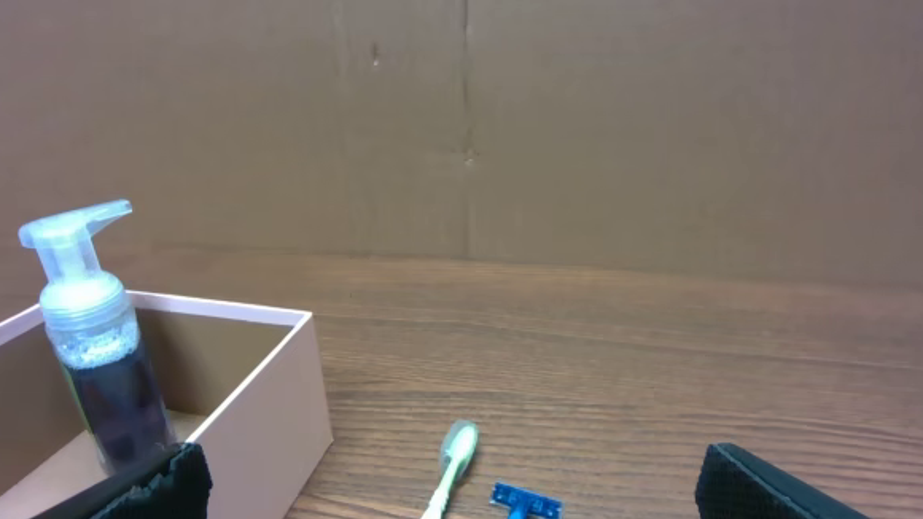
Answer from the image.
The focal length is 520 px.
What depth does the camera see the bottle at?
1. 0.295 m
2. 0.181 m
1

how far ahead of the gripper tips is the box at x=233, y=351 along its axis
1. 0.112 m
2. 0.223 m
3. 0.445 m
2

how far from the blue razor are the gripper tips right now
1. 0.226 m
2. 0.373 m
1

Would a move to the left bring the gripper in line with the bottle?
1. Yes
2. No
1

Please report the distance between the fingertips and the green toothbrush.
1. 0.451 m
2. 0.249 m
2

Could you work out how far sideways the hand needs to shift to line up with the box?
1. left: 0.144 m
2. right: 0.144 m
1

